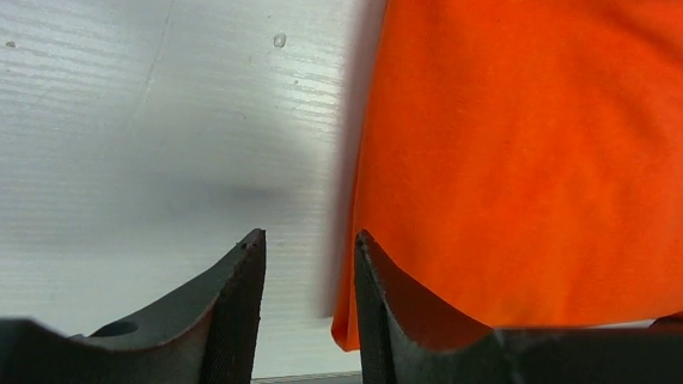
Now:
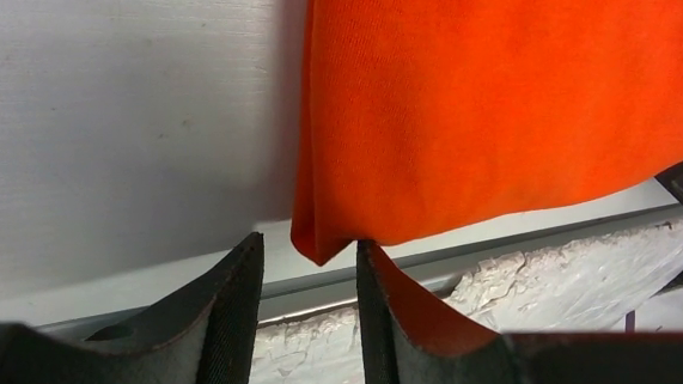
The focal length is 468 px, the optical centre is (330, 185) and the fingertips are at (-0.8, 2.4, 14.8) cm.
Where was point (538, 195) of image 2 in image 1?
[526, 313]
